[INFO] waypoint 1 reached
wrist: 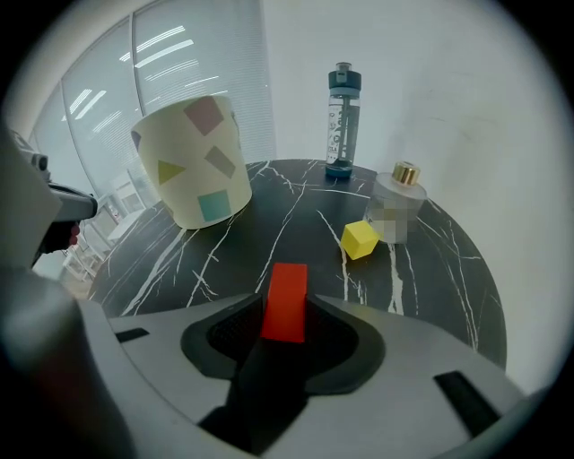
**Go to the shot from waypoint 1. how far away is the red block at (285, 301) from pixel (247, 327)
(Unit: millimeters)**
36 millimetres

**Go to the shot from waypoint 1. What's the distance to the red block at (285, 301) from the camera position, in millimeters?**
100 millimetres

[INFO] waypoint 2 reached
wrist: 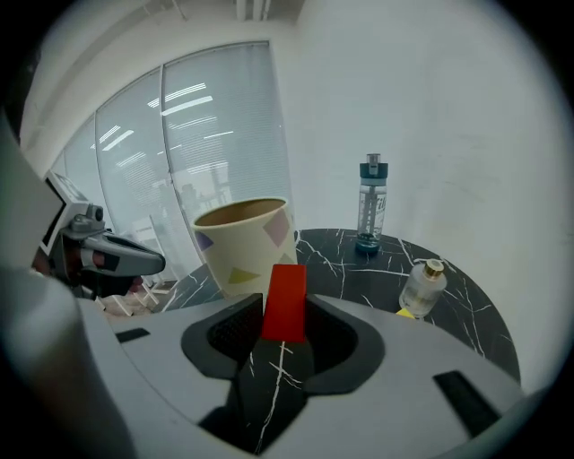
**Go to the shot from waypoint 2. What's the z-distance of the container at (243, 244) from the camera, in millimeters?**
166 millimetres

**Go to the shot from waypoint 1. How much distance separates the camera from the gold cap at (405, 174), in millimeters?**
118 millimetres

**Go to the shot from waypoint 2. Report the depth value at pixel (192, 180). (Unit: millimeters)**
1085 millimetres

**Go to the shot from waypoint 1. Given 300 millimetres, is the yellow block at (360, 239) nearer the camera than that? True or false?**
true

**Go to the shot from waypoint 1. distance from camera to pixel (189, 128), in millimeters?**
123 millimetres

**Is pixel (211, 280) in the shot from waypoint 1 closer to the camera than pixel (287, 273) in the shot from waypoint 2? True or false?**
false

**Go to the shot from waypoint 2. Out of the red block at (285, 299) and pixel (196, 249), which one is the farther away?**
pixel (196, 249)

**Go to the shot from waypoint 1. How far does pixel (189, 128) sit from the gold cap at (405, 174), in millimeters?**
260 millimetres

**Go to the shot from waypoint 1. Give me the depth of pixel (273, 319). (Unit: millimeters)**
92 millimetres

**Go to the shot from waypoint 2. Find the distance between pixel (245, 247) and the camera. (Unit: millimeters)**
168 millimetres

